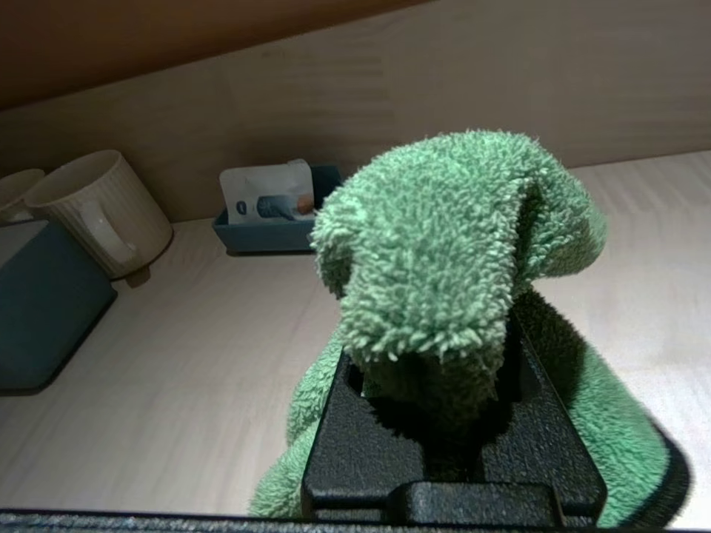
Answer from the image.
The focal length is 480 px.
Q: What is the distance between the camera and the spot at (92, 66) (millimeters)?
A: around 446 millimeters
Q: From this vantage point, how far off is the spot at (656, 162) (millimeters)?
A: around 382 millimeters
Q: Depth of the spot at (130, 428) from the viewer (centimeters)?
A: around 34.7 centimeters
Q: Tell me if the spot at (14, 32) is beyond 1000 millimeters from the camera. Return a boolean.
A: false
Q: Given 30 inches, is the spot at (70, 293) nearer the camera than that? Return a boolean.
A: true
